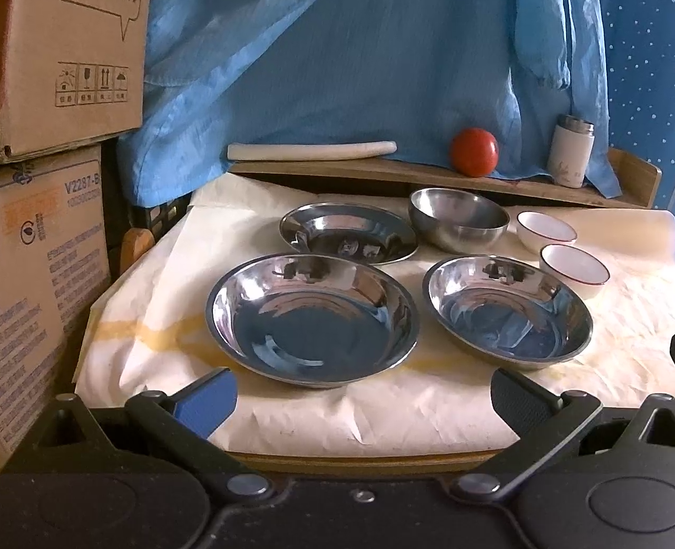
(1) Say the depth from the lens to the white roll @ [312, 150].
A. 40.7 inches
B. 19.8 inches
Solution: B. 19.8 inches
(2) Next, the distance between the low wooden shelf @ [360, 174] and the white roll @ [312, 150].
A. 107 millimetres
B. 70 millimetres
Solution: B. 70 millimetres
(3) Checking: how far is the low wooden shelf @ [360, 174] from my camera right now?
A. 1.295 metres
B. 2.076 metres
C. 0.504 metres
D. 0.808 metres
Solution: C. 0.504 metres
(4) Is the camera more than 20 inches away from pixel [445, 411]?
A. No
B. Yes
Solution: A. No
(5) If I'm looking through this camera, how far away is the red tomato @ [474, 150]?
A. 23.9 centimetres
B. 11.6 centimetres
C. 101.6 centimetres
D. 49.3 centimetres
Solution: D. 49.3 centimetres
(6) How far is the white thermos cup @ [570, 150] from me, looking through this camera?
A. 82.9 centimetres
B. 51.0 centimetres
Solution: B. 51.0 centimetres
